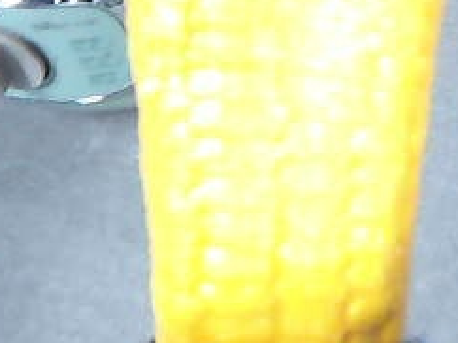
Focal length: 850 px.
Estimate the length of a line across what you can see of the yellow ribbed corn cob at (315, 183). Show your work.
Actual size ~ 3.8 cm
Edge pixels: (146, 183), (417, 183)
Apparent size = 417 - 146 = 271 px
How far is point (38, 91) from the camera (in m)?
0.374
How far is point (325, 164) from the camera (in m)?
0.114
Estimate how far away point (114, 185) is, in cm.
41.6
